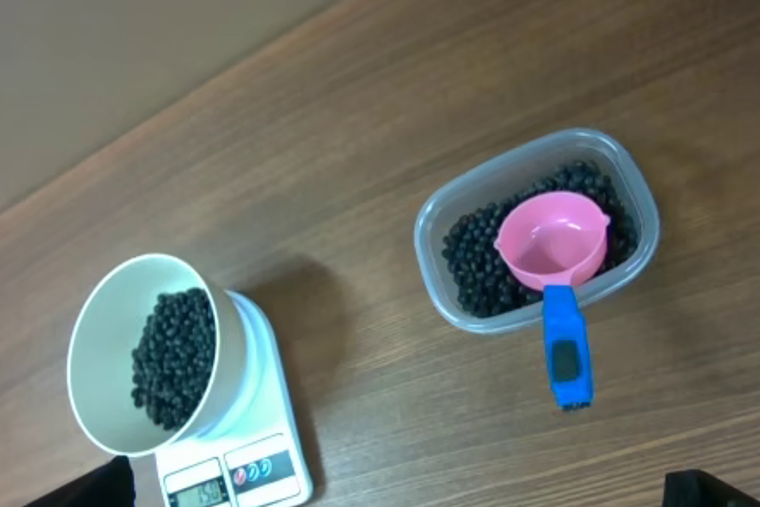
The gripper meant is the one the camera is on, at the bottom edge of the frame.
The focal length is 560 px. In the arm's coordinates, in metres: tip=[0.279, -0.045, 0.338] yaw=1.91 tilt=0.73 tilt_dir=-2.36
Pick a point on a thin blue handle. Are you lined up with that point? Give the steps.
Thin blue handle: at (566, 325)
Where the gripper would land if lowered straight down: (573, 435)
Error right in the image ≈ 0.007 m
Error up in the image ≈ 0.069 m
Image right, in the arm's axes = (cos(yaw), sin(yaw)) = (cos(1.91), sin(1.91)) = (-0.333, 0.943)
Image up, in the arm's axes = (-sin(yaw), cos(yaw)) = (-0.943, -0.333)
Move = error right × image right + error up × image up = 0.007 × (-0.333, 0.943) + 0.069 × (-0.943, -0.333) = (-0.067, -0.016) m
New position = tip + move = (0.279, -0.045) + (-0.067, -0.016) = (0.212, -0.061) m
Length of the move = √((-0.067)² + (-0.016)²) = 0.069 m
Lined up (within 0.02 m)? 0.069 ≥ 0.02, so no
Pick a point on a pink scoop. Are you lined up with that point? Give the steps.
Pink scoop: at (551, 241)
Where the gripper would land if lowered straight down: (573, 435)
Error right in the image ≈ -0.006 m
Error up in the image ≈ 0.140 m
Image right, in the arm's axes = (cos(yaw), sin(yaw)) = (cos(1.91), sin(1.91)) = (-0.333, 0.943)
Image up, in the arm's axes = (-sin(yaw), cos(yaw)) = (-0.943, -0.333)
Move = error right × image right + error up × image up = -0.006 × (-0.333, 0.943) + 0.140 × (-0.943, -0.333) = (-0.130, -0.052) m
New position = tip + move = (0.279, -0.045) + (-0.130, -0.052) = (0.149, -0.097) m
Length of the move = √((-0.130)² + (-0.052)²) = 0.140 m
Lined up (within 0.02 m)? 0.140 ≥ 0.02, so no
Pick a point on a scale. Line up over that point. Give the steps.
Scale: at (232, 471)
Where the gripper would land if lowered straight down: (573, 435)
Error right in the image ≈ -0.293 m
Error up in the image ≈ -0.039 m
Image right, in the arm's axes = (cos(yaw), sin(yaw)) = (cos(1.91), sin(1.91)) = (-0.333, 0.943)
Image up, in the arm's axes = (-sin(yaw), cos(yaw)) = (-0.943, -0.333)
Move = error right × image right + error up × image up = -0.293 × (-0.333, 0.943) + (-0.039) × (-0.943, -0.333) = (0.134, -0.263) m
New position = tip + move = (0.279, -0.045) + (0.134, -0.263) = (0.413, -0.308) m
Length of the move = √(0.134² + (-0.263)²) = 0.295 m
Lined up before moving (within 0.02 m)? 0.295 ≥ 0.02, so no
